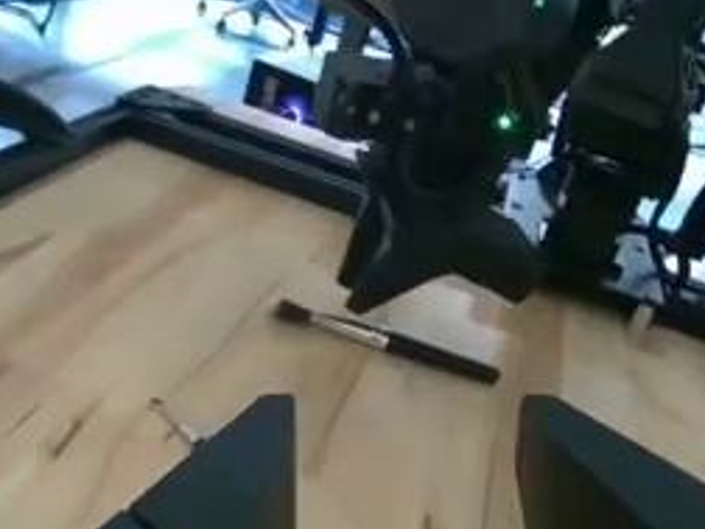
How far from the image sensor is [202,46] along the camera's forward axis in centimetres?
403.8

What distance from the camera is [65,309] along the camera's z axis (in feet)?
1.510

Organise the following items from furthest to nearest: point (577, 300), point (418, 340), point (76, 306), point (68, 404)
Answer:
1. point (577, 300)
2. point (418, 340)
3. point (76, 306)
4. point (68, 404)

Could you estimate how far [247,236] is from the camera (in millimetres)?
608

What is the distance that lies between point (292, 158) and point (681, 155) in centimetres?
29.7

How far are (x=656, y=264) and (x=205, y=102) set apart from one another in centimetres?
39.7

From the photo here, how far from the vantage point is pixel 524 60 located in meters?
0.409

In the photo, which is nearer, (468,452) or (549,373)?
(468,452)

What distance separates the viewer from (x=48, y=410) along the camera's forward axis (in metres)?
0.385

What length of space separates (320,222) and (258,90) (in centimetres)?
192.9

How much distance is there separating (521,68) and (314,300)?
0.663 ft

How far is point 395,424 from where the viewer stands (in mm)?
453

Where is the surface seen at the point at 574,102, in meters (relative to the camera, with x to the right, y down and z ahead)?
(0.153, -0.111, 0.630)

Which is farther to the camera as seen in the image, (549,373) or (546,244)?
(546,244)

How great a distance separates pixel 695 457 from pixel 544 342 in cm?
11.9

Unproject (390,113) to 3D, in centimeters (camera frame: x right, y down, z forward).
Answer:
(1.8, -7.1, 43.2)

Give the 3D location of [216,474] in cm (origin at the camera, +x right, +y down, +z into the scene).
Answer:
(-1.2, 1.9, 8.2)

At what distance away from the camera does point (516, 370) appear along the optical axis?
54.0 centimetres

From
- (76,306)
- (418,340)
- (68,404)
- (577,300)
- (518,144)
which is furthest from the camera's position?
(577,300)

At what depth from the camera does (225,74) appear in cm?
381.8

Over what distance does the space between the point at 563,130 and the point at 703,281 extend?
182 millimetres

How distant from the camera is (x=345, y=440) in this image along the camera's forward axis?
42.8 centimetres

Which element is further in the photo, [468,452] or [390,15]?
[468,452]
